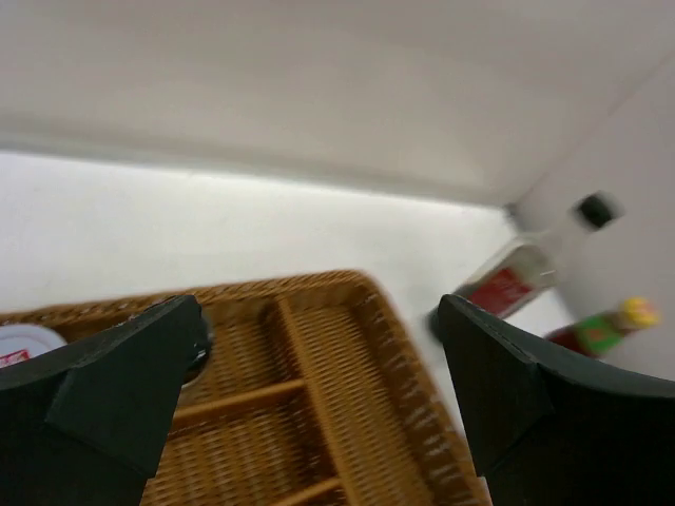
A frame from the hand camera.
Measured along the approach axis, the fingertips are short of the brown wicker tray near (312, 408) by 1.7 in.
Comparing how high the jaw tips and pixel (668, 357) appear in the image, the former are higher.
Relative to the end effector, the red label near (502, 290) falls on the right.
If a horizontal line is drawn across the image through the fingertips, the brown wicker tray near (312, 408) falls below it.
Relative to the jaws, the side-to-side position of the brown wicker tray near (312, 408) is 0.4 in left.
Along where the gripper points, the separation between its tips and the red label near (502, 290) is 7.0 in.
